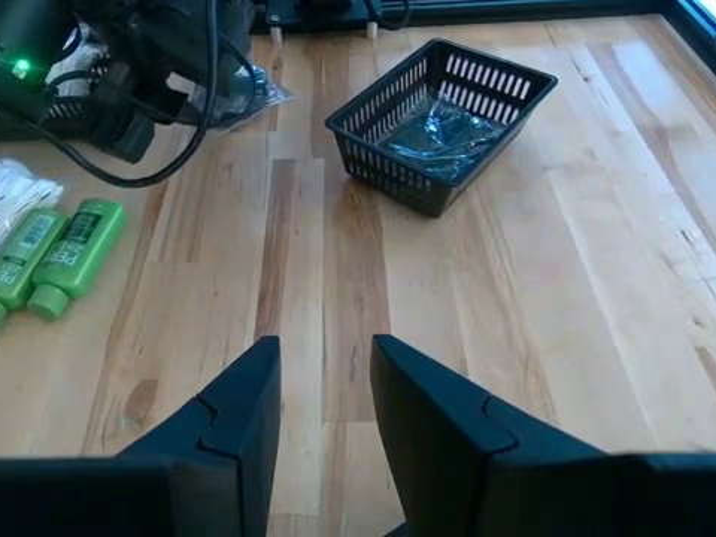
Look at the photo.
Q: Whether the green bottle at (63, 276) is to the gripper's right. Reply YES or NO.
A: NO
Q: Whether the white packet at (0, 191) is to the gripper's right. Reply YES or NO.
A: NO
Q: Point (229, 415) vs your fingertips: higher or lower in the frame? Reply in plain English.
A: Point (229, 415) is lower in the frame.
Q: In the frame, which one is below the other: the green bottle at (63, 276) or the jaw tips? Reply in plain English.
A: In the frame, the jaw tips are below the green bottle at (63, 276).
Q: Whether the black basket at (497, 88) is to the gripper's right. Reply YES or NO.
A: YES
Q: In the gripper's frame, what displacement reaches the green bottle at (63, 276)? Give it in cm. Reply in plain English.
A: The hand-frame displacement from the fingertips to the green bottle at (63, 276) is 16.3 cm left, 6.4 cm down and 20.9 cm forward.
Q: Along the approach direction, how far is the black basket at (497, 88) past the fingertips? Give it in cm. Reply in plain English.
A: Moving straight along its axis, the tool tip reaches the level of the black basket at (497, 88) after 33.4 cm.
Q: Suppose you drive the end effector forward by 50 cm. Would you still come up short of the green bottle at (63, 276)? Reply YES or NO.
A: NO
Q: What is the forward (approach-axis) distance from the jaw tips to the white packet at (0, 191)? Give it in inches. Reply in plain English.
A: Along the gripper's pointing direction, the white packet at (0, 191) lies ahead of the fingertips by 11.1 in.
